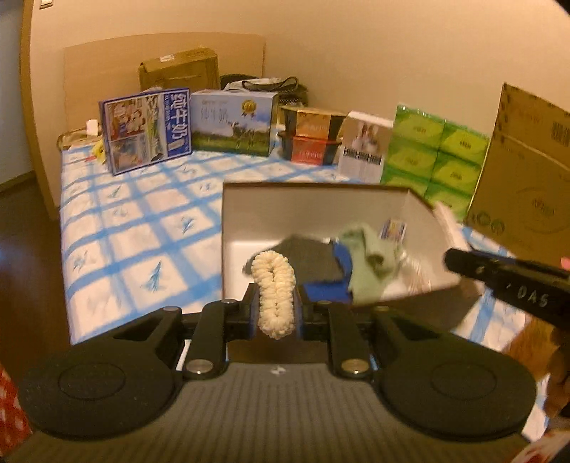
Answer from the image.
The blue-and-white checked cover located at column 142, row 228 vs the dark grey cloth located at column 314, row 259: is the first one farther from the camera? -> yes
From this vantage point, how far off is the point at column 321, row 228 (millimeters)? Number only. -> 465
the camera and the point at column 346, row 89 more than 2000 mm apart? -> no
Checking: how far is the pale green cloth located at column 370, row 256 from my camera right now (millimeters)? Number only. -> 353
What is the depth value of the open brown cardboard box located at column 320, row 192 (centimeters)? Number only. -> 42.5
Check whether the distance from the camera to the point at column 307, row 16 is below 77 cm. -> no
